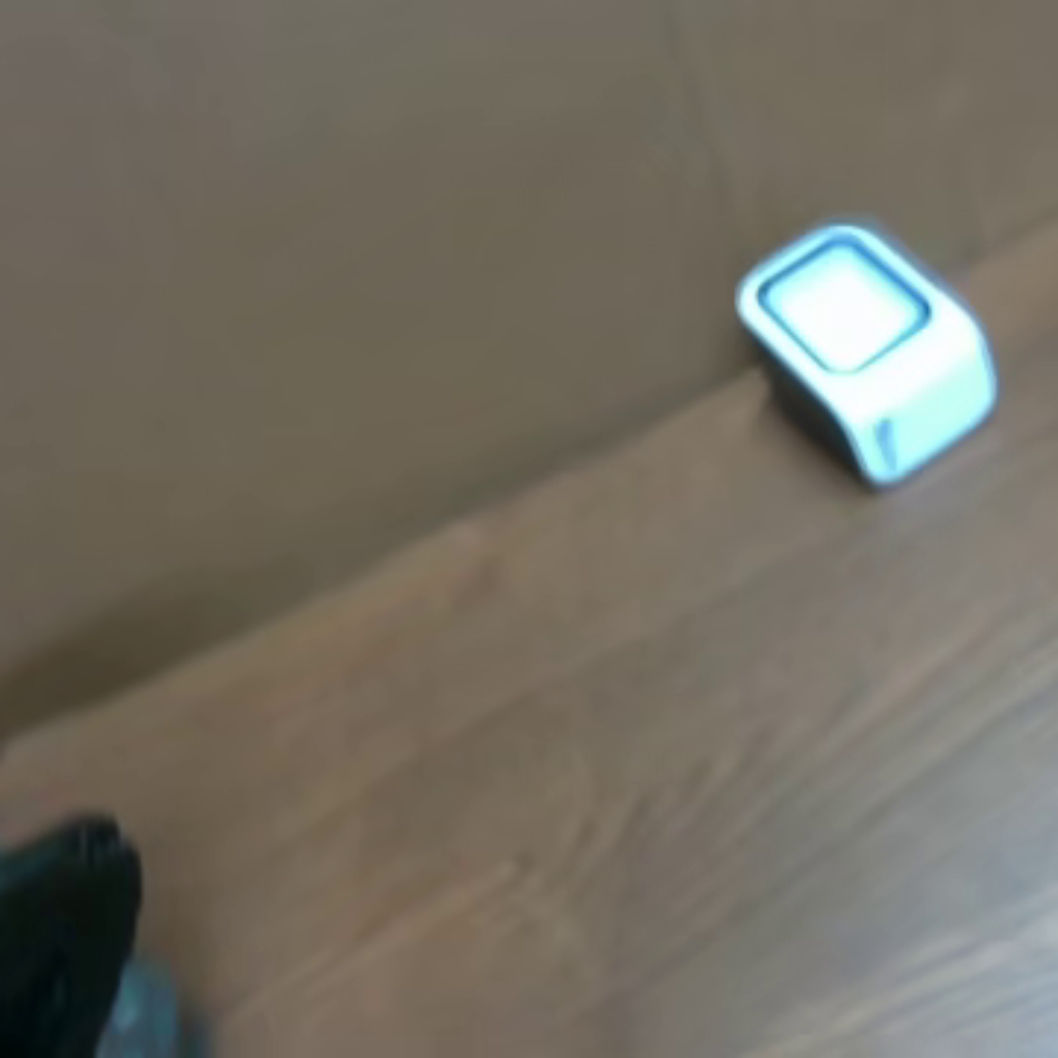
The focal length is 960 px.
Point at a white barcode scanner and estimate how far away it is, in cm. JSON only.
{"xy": [871, 339], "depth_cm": 50.4}
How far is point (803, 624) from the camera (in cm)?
48.2
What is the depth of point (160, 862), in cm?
8.8
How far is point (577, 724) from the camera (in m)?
0.49
